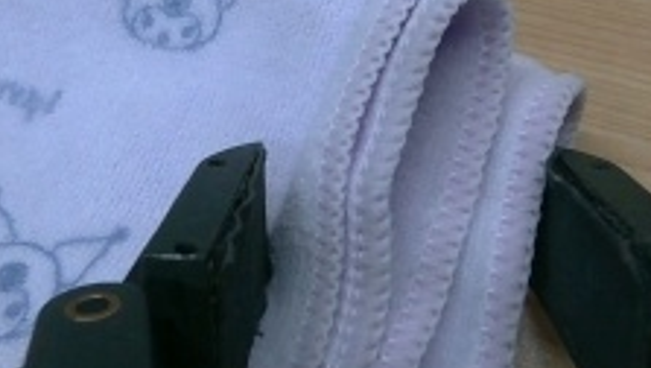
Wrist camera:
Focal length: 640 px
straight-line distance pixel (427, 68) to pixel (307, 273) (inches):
1.4
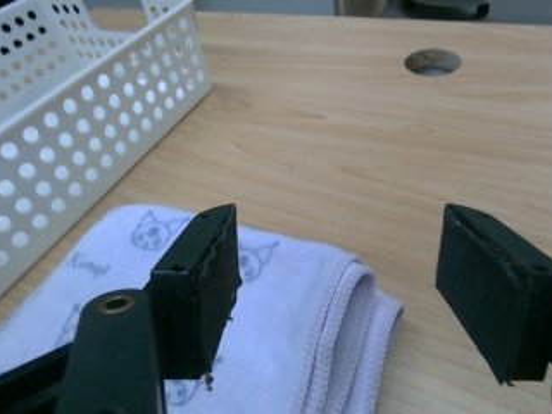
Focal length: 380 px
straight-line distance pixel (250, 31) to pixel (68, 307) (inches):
14.4
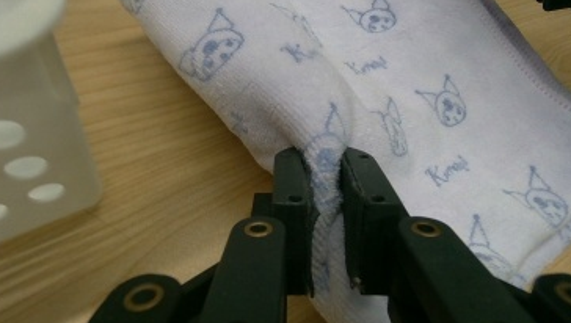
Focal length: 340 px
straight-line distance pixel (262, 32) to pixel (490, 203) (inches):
4.8
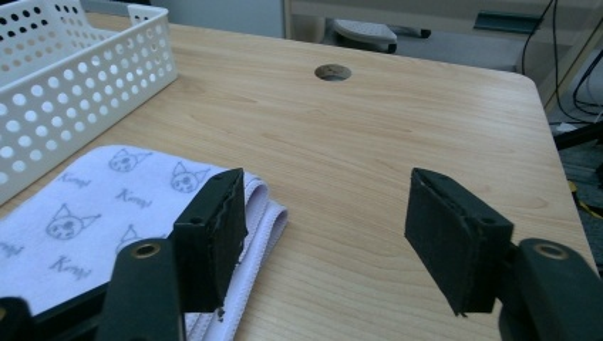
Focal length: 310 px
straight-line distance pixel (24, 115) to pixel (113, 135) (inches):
3.1
